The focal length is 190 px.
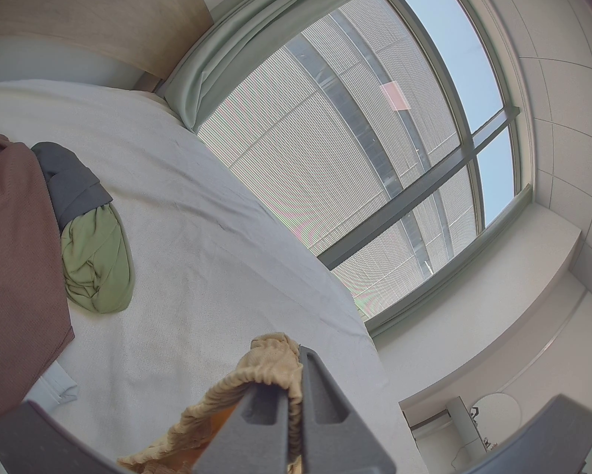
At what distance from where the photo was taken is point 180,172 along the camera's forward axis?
1.669ft

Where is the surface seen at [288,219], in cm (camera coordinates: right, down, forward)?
(-5.0, -12.3, 137.9)

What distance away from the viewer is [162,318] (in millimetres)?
222

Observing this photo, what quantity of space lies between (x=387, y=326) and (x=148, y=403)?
83.72 inches

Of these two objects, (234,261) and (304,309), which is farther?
(304,309)

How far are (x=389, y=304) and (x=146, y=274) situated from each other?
2178 mm

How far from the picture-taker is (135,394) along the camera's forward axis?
126 mm

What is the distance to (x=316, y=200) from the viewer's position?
1.35 metres

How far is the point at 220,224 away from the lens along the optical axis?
53.4 cm

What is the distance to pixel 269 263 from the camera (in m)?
0.65

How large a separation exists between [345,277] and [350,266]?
12.1cm

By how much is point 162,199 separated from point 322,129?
1.04m

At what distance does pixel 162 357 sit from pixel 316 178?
4.093ft

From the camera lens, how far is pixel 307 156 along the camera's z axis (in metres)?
1.18

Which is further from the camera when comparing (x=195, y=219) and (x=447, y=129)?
(x=447, y=129)

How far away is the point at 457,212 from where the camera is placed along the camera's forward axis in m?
1.53

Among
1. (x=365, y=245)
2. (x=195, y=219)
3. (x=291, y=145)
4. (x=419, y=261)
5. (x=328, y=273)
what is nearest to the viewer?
(x=195, y=219)

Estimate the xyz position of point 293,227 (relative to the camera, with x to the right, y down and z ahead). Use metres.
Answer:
(-0.019, -0.072, 1.417)

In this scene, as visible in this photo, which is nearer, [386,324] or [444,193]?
[444,193]

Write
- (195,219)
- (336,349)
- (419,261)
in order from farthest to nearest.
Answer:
(419,261) > (336,349) > (195,219)

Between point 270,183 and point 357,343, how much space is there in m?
1.07

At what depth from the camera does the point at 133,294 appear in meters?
0.21

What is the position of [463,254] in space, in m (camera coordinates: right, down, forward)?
(1.738, 0.150, 1.608)
